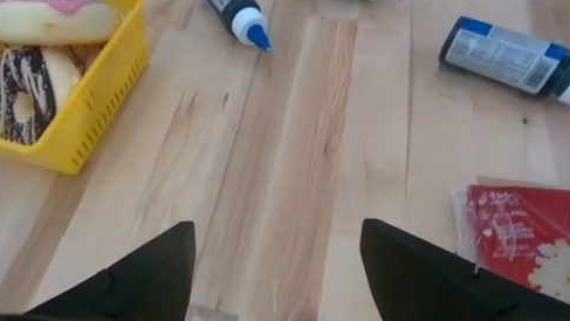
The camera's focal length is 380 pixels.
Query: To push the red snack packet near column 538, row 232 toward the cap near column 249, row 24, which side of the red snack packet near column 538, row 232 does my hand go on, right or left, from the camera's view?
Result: right
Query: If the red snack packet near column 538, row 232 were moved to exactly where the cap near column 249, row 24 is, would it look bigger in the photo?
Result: no
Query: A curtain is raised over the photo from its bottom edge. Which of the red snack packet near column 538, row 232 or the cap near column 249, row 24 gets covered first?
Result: the red snack packet
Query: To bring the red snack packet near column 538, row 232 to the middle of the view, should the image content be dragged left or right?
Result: left
